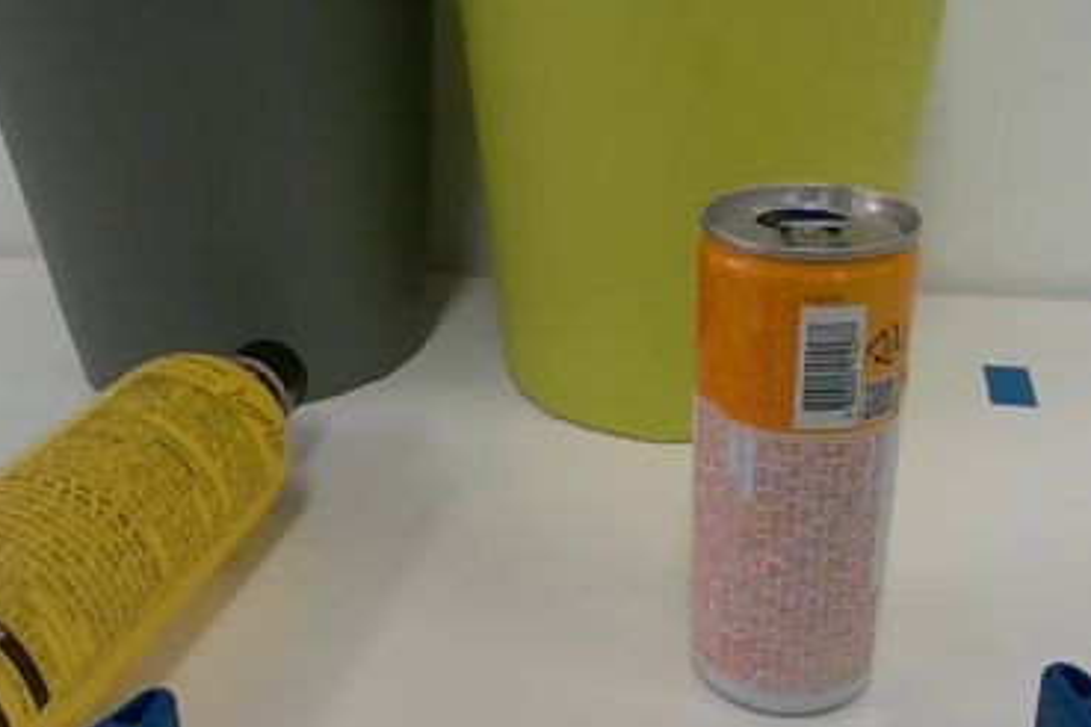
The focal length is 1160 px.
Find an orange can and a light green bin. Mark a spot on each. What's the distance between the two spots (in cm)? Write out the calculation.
Orange can: pixel (802, 465), depth ≈ 27.4 cm
Light green bin: pixel (693, 75), depth ≈ 37.7 cm
Offset in the image plane ≈ 12.0 cm
Depth offset = 37.7 - 27.4 = 10.3 cm
Distance = √(offset in the image plane² + depth offset²) = √(12.0² + 10.3²) = 15.8 cm
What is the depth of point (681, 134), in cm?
38.8
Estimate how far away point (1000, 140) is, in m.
0.555
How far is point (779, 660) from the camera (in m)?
0.300
